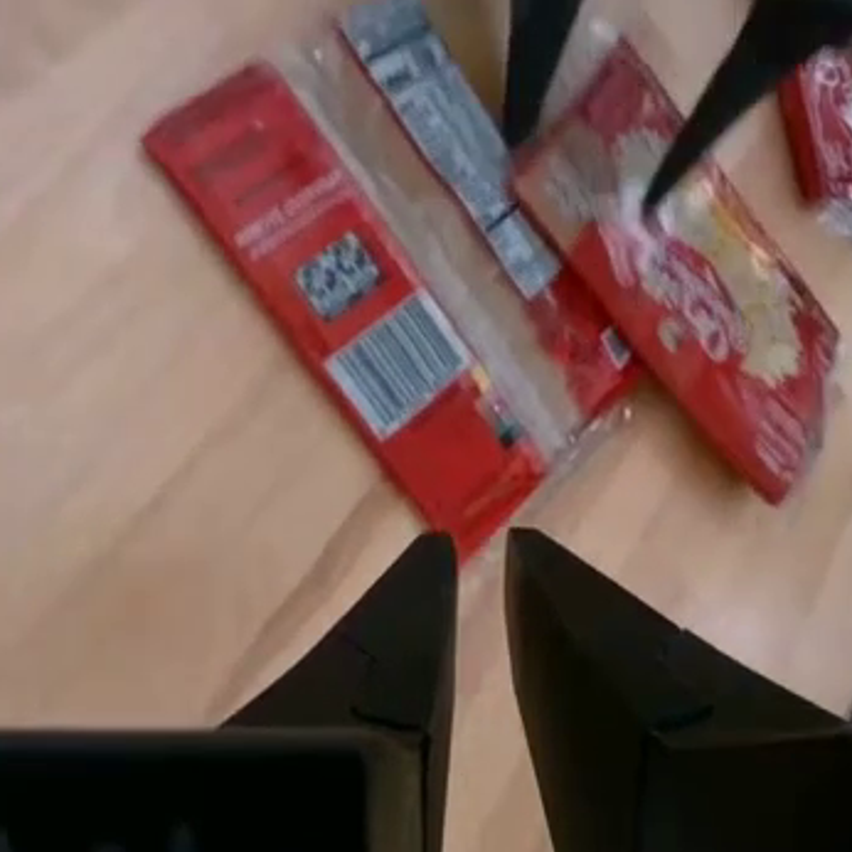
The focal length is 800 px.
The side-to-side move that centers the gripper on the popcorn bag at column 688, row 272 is 9.2 cm to the right.
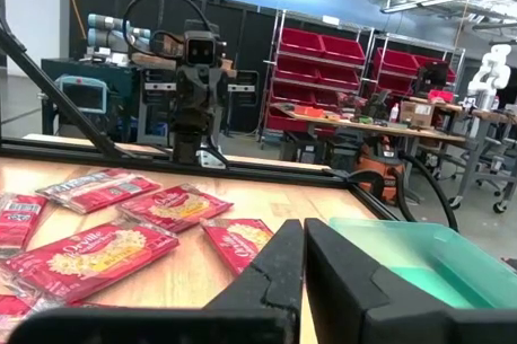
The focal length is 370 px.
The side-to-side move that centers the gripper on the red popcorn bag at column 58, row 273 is 21.4 cm to the left.
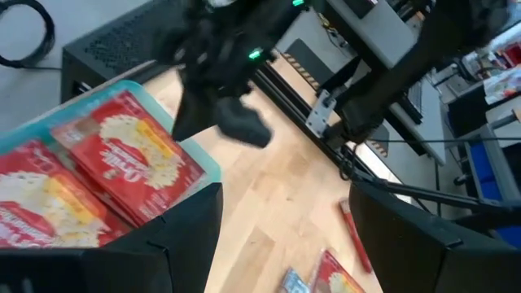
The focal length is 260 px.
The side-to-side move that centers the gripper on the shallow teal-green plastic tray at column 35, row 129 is 25.2 cm to the left.
